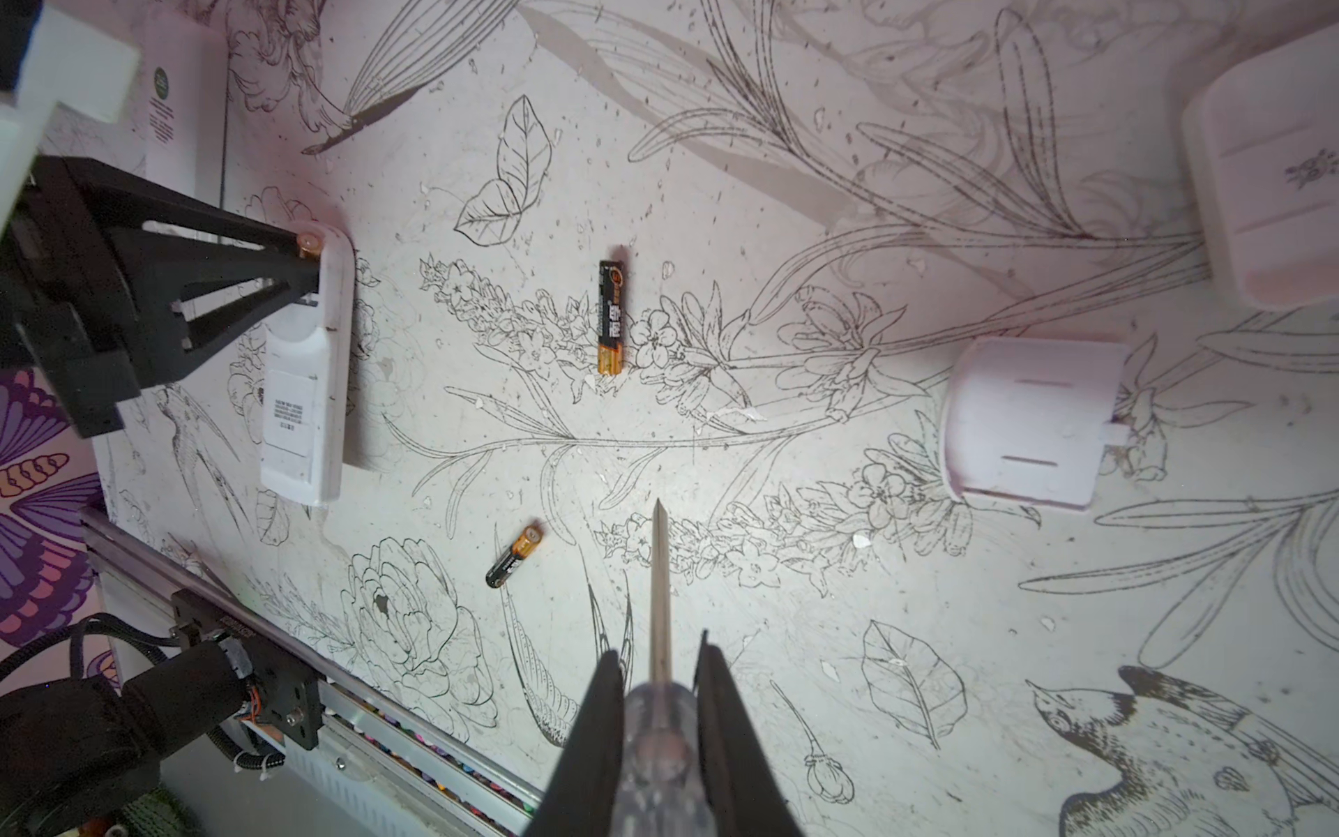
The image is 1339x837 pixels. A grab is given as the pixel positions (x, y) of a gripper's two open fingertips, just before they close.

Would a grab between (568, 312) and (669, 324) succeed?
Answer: Yes

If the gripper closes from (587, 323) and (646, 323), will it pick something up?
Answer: Yes

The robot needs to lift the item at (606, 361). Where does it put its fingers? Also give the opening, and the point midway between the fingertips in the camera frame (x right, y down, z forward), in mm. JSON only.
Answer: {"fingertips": [[585, 317], [649, 322]], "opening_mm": 31, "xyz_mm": [-17, -35, 197]}

